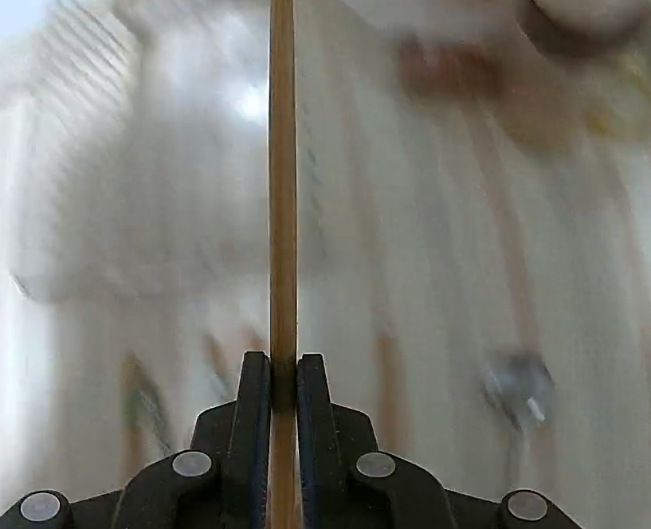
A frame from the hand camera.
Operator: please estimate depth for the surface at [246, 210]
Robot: 32.9 cm
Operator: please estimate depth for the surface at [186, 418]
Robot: 31.2 cm
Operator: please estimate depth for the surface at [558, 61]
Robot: 23.3 cm
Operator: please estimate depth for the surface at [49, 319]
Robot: 34.9 cm
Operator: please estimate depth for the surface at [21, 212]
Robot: 37.7 cm
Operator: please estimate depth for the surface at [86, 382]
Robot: 33.3 cm
